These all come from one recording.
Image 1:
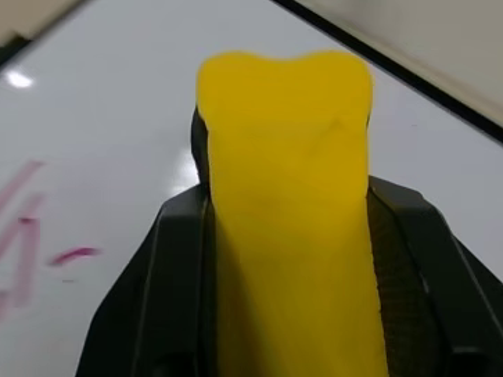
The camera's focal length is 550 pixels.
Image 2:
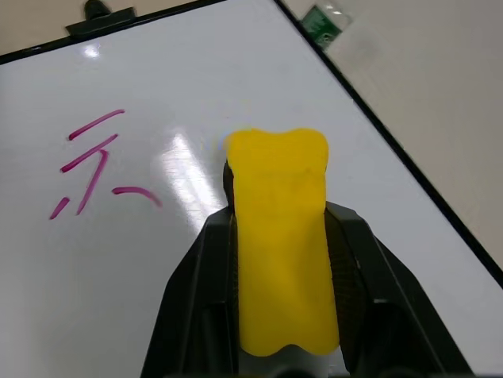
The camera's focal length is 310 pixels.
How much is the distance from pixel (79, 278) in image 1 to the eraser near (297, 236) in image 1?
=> 8.3cm
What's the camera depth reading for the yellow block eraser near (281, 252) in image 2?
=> 8.5cm
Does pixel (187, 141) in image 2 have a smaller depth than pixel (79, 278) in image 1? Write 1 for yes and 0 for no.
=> 1
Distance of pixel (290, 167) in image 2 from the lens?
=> 9.6cm
